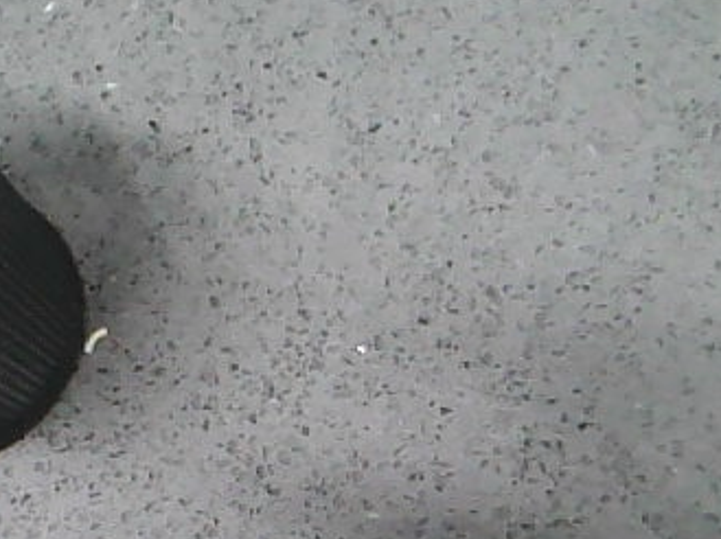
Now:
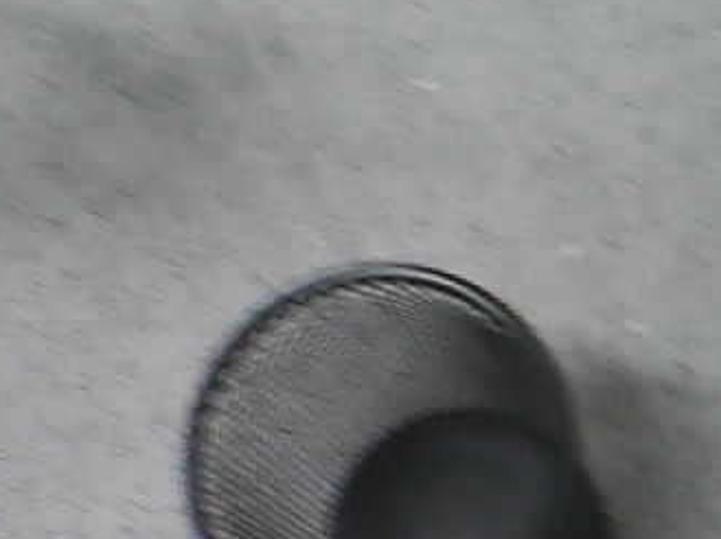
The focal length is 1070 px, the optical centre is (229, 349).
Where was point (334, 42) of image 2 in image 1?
out of view
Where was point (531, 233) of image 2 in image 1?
out of view
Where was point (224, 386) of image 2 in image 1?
out of view
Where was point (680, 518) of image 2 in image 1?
[148, 272]
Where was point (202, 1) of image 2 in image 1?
out of view
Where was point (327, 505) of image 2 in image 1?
out of view
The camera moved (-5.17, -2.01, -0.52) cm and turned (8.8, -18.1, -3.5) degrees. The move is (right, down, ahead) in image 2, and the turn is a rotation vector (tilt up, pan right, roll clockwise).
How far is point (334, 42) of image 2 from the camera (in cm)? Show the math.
Match in image 1: out of view, so can't triangulate
Depth by eye ≈ 40.6 cm
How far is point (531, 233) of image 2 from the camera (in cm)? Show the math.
Match in image 1: out of view, so can't triangulate
Depth by eye ≈ 34.3 cm
